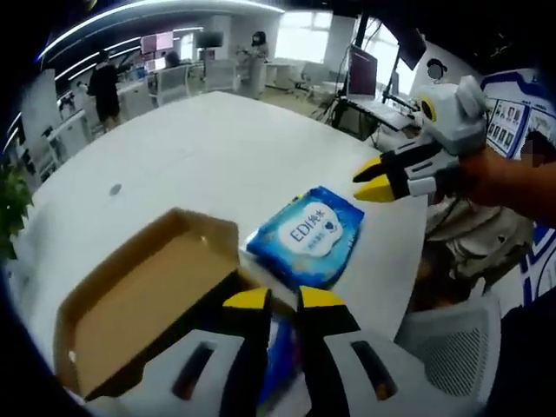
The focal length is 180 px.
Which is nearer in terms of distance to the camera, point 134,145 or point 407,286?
point 407,286

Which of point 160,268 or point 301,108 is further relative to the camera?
point 301,108

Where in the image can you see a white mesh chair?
[452, 348]

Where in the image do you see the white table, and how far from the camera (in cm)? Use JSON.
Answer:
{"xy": [217, 148], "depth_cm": 44.0}

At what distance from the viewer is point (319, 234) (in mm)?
257

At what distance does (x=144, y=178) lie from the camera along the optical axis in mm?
335

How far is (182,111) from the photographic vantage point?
0.632m

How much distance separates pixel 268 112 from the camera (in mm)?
665

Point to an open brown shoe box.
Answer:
[142, 300]

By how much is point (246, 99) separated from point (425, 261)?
43.17 inches

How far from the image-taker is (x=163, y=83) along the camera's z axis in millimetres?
1493

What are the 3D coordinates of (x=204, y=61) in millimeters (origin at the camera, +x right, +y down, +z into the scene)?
(-1452, -2643, 2286)

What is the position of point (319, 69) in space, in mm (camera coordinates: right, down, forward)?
(856, -3416, 3566)

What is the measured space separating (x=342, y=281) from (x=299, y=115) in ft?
2.123

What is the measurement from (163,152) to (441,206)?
1.128 m

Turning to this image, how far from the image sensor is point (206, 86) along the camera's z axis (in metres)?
2.225

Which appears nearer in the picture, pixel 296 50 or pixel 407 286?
pixel 407 286

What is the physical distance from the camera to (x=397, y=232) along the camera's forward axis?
321 millimetres

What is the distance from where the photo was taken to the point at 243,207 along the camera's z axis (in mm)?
318

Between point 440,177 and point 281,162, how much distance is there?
1.132 feet
